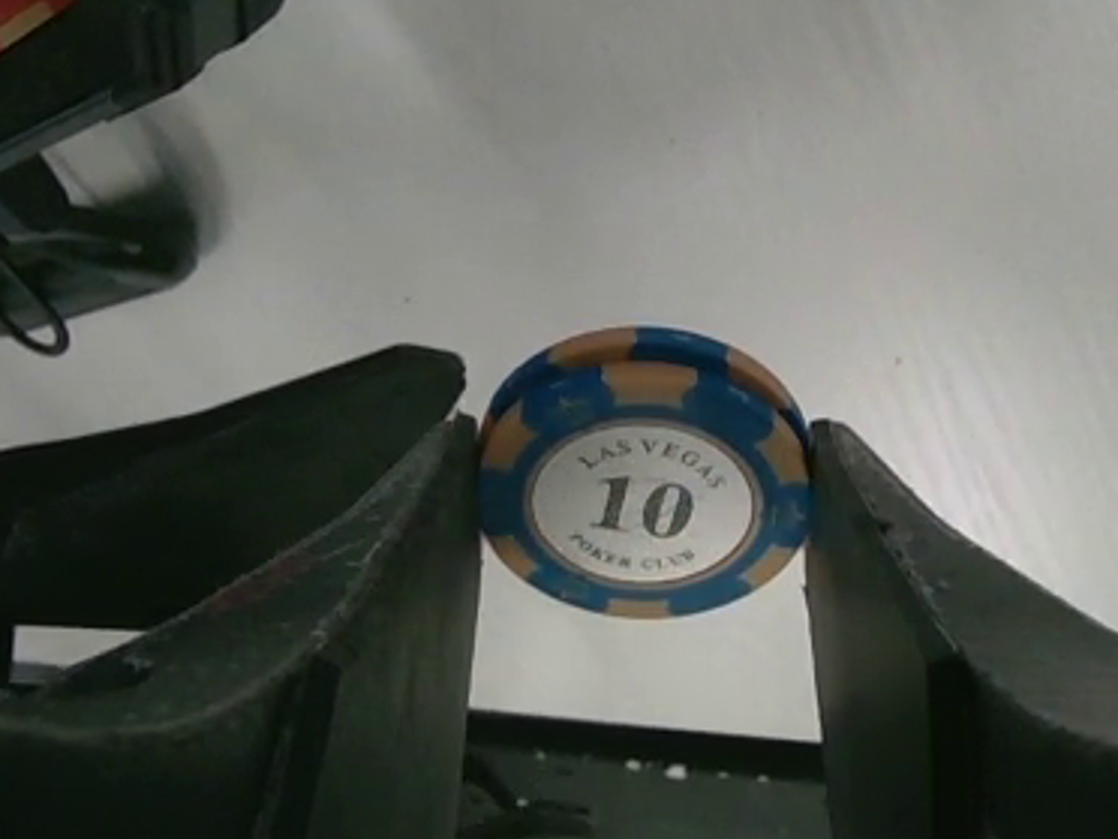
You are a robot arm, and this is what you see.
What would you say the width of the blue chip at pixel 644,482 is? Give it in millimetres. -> About 38 mm.
